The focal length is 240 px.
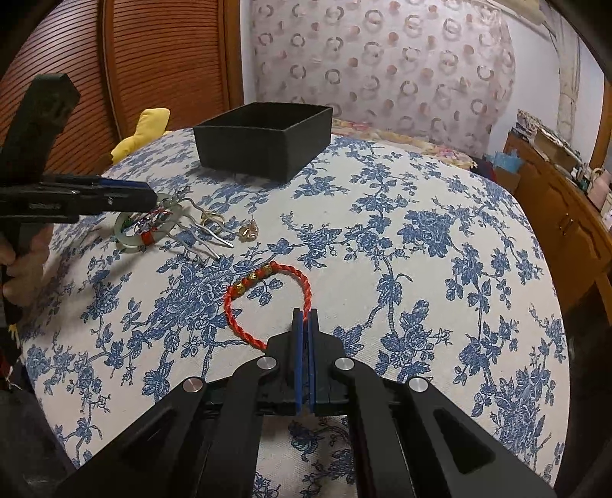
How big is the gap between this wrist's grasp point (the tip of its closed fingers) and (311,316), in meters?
0.02

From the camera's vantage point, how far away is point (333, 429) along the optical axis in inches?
3.55

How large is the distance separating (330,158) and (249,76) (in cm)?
225.1

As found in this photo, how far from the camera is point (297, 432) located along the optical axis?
0.09 metres

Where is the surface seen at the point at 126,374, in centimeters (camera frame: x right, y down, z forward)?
(-10.9, 7.1, 10.0)

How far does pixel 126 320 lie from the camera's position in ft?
0.41

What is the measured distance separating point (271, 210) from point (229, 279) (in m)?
0.08

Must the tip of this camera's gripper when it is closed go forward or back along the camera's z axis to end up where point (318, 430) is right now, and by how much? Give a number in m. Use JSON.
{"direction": "back", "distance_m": 0.039}

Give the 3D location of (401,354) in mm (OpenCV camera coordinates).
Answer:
(54, 53, 115)

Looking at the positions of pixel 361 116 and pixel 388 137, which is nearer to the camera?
pixel 388 137

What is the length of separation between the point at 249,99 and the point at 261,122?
214.7 centimetres

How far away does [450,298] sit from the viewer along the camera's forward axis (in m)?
0.14

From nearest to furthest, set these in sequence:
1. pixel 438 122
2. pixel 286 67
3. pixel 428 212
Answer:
pixel 428 212, pixel 438 122, pixel 286 67

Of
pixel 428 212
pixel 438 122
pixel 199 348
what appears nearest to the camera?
pixel 199 348

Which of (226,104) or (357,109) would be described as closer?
(226,104)

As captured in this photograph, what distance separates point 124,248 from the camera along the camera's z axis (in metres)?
0.17

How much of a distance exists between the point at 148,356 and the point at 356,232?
0.17 m

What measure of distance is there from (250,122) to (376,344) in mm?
336

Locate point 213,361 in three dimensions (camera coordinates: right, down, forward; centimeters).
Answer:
(-5.0, 5.6, 11.3)

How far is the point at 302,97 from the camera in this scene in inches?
70.42

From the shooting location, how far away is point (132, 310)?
0.428 feet

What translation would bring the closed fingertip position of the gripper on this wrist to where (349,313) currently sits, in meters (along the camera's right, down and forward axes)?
(0.025, -0.005, 0.004)

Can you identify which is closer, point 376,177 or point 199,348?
point 199,348

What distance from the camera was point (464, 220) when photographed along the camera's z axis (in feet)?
0.64

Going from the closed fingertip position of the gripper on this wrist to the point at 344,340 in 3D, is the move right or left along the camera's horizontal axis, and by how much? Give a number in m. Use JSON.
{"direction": "right", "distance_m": 0.020}

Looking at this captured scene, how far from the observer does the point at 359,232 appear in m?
0.18

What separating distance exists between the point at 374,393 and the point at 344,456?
0.05m
